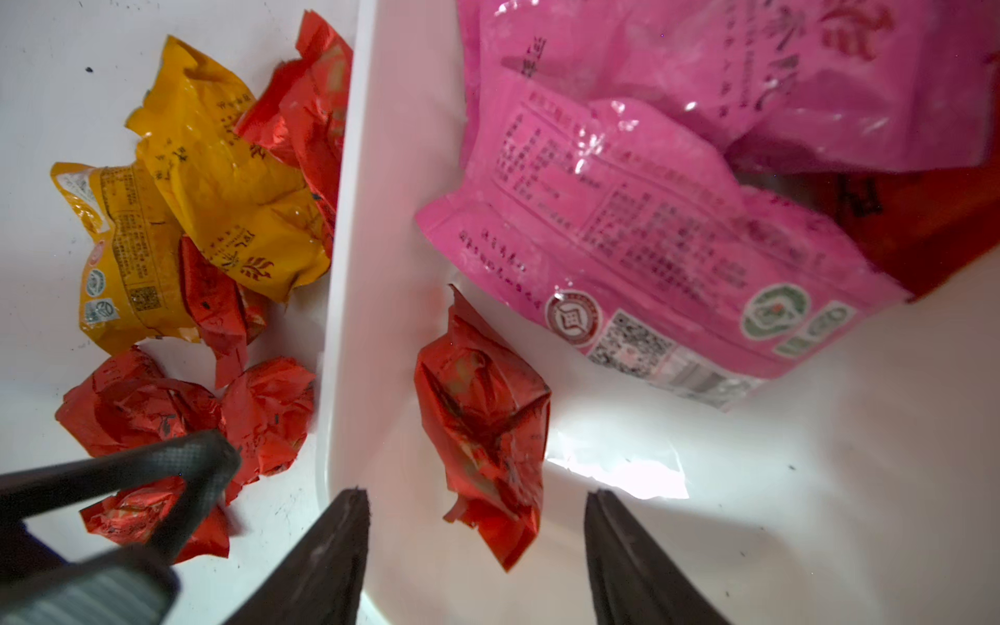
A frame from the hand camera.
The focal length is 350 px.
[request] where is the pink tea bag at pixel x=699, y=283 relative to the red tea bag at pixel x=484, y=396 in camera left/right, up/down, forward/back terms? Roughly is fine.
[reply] 51 millimetres to the right, 35 millimetres up and 44 millimetres back
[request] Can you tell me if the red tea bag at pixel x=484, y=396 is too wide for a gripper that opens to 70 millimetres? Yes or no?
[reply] No
